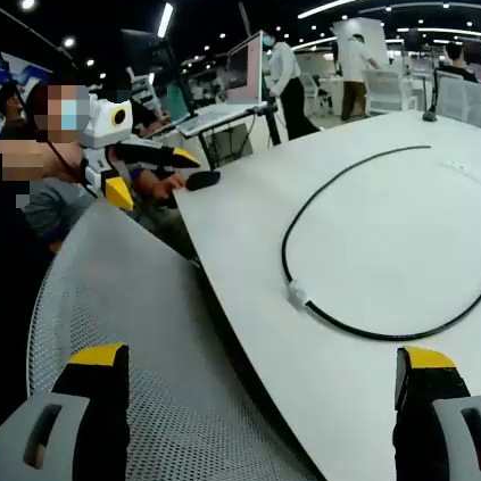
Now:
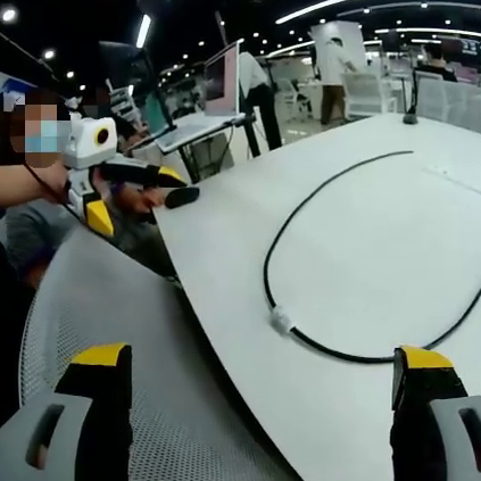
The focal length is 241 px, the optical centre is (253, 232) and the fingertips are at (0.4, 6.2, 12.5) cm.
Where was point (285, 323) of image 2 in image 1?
[300, 297]
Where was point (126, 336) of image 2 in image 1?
[144, 316]
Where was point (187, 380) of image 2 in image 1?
[203, 361]
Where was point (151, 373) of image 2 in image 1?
[169, 356]
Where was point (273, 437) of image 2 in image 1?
[286, 416]
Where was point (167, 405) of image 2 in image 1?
[182, 386]
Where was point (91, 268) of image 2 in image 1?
[110, 244]
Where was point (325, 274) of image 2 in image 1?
[341, 254]
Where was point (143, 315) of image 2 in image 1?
[163, 295]
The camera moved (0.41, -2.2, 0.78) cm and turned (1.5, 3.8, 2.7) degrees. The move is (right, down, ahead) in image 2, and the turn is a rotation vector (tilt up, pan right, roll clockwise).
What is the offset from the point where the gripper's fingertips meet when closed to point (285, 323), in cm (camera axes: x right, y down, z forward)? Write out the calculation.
Match in image 1: (300, 297)
Lens distortion: too large to triangulate
Estimated depth ≈ 24.9 cm
Right of the camera ≈ 3.5 cm
Down from the camera ≈ 10.0 cm
Offset = (right, down, depth) - fingertips = (3.5, 10.0, 24.9) - (0.4, 6.2, 12.5) = (3.1, 3.8, 12.4) cm
Between the fingers? no
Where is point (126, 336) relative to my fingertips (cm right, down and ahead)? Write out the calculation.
Match in image 1: (144, 316)
Lens distortion: too large to triangulate
Estimated depth ≈ 23.2 cm
Right of the camera ≈ -14.7 cm
Down from the camera ≈ 12.0 cm
Offset = (right, down, depth) - fingertips = (-14.7, 12.0, 23.2) - (0.4, 6.2, 12.5) = (-15.1, 5.8, 10.7) cm
Between the fingers? no
